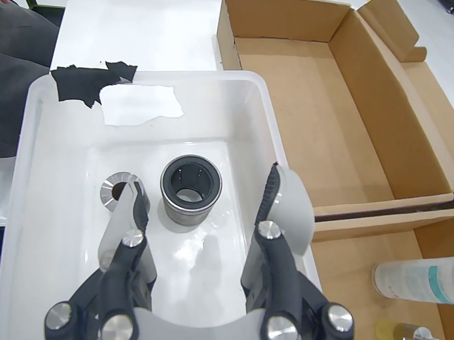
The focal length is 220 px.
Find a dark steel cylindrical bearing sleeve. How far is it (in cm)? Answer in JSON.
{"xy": [191, 189], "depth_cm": 24.0}
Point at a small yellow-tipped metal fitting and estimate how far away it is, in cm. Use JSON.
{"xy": [410, 339], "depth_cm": 18.1}
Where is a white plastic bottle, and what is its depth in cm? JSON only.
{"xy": [429, 278], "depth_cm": 17.7}
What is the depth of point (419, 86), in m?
0.409
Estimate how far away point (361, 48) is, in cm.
32.0
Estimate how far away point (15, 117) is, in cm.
41.0
